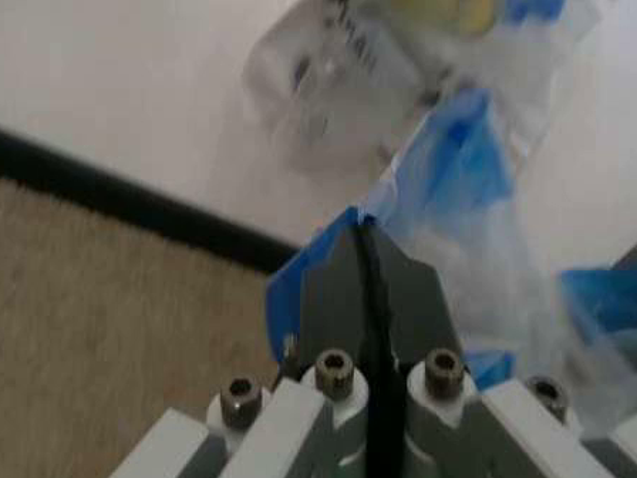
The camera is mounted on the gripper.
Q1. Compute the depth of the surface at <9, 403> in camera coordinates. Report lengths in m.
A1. Its depth is about 0.400 m.

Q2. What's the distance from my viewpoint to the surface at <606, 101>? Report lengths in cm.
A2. It's roughly 54.8 cm from the lens.

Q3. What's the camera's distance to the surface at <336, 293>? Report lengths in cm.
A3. About 10.8 cm.

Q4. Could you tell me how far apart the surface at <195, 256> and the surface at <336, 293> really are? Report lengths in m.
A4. Straight line: 0.494 m.

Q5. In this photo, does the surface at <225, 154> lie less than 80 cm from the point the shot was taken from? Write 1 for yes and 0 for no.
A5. 1

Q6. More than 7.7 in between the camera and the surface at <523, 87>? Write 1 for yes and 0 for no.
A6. 1

